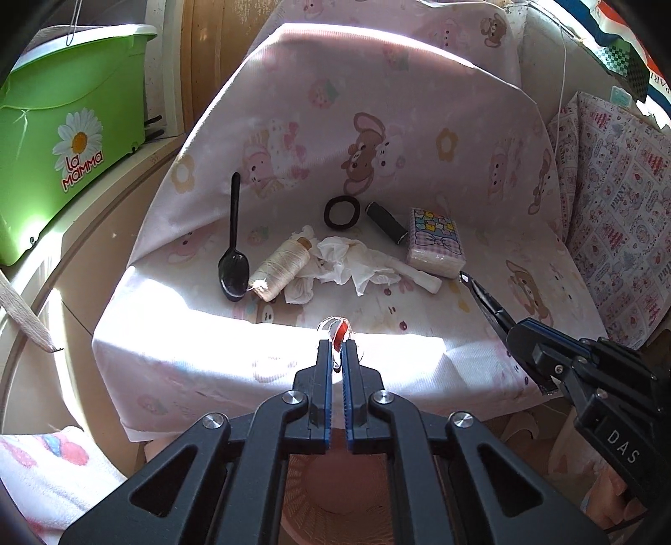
How far does point (252, 252) lie from the point of view of this shot? Use centimeters. -> 22.3
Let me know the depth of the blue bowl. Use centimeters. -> not in this picture
Distance of the black spoon from the lens? Use centimeters. -> 18.7
Does this frame include the tissue pack? (yes/no) -> yes
